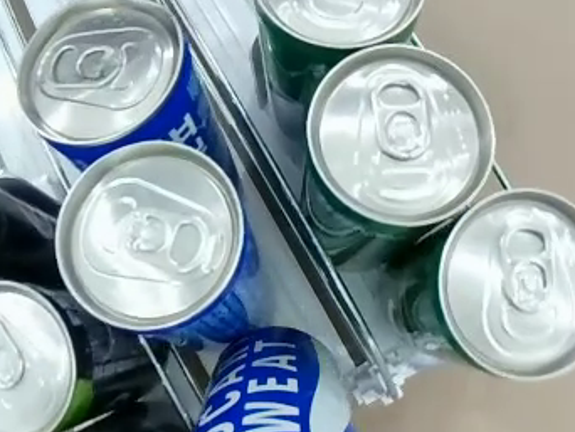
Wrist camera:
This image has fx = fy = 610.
range to the spot at (419, 27)	12.6 inches
the spot at (337, 56) camera distance	6.8 inches
the spot at (436, 115) z-depth	6.5 inches
the spot at (121, 414) depth	8.5 inches
the spot at (446, 84) depth from viewpoint	6.6 inches
